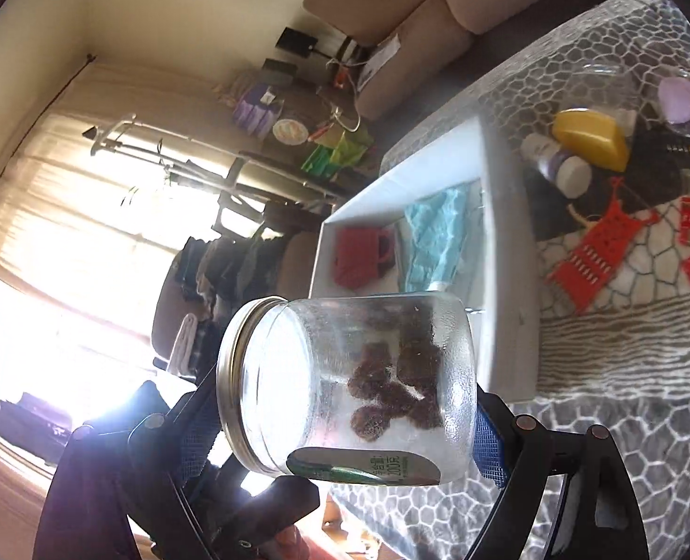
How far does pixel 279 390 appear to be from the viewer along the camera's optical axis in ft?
0.300

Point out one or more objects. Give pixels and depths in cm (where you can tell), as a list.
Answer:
- box [502,270]: 21.8 cm
- patterned table cloth [652,345]
- white-capped bottle [558,162]: 23.4 cm
- clear jar [360,387]
- yellow case [591,138]

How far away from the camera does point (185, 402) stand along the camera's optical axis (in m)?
0.078

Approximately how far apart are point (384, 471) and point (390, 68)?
1207 millimetres

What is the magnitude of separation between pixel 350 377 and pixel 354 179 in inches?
67.53

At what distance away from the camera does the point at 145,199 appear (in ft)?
4.341

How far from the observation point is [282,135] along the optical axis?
1692 mm

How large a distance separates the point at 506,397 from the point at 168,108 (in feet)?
7.267

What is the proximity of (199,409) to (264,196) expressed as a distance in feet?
5.727

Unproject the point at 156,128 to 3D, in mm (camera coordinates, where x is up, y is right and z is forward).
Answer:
(751, -924, 1056)

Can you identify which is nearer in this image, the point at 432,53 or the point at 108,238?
the point at 432,53

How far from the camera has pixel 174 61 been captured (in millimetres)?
1412

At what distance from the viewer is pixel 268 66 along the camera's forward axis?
4.542 ft

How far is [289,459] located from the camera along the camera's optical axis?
82 millimetres

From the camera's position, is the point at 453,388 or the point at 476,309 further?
the point at 476,309

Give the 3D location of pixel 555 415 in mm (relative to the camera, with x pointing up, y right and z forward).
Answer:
(-133, 208, 206)

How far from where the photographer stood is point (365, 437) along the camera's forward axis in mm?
81

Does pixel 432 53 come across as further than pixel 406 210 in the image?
Yes
